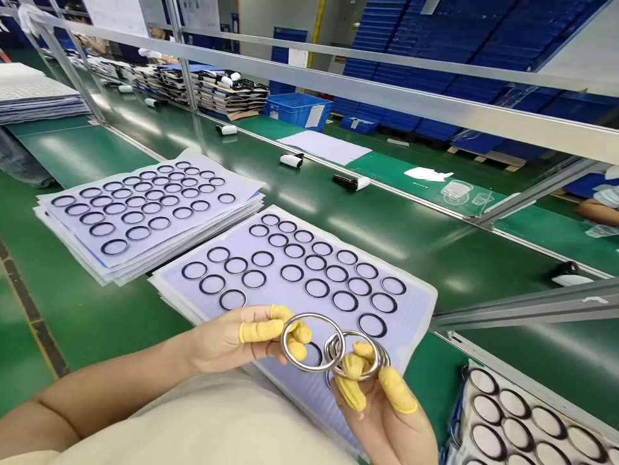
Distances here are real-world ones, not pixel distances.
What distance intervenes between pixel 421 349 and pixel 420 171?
1.15 meters

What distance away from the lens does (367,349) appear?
217 millimetres

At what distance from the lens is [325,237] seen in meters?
0.58

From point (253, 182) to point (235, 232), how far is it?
10.95 inches

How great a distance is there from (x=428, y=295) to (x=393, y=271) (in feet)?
0.31

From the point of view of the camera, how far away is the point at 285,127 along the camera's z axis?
60.63 inches

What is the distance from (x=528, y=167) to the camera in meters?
4.11

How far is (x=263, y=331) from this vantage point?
0.593ft

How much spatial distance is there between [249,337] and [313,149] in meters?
1.35

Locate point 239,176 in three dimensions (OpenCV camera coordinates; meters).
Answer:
(-0.257, -0.269, 0.693)

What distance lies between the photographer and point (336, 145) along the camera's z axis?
1341 millimetres

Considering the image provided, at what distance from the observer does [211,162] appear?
28.39 inches

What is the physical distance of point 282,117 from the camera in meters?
1.57

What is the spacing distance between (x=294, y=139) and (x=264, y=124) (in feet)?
1.25

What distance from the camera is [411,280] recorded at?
547 millimetres

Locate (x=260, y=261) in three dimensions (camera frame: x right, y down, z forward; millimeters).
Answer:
(-120, 90, 477)

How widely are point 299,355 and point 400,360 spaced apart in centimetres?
34.2

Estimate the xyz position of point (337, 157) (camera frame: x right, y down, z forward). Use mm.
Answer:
(143, -573, 1207)
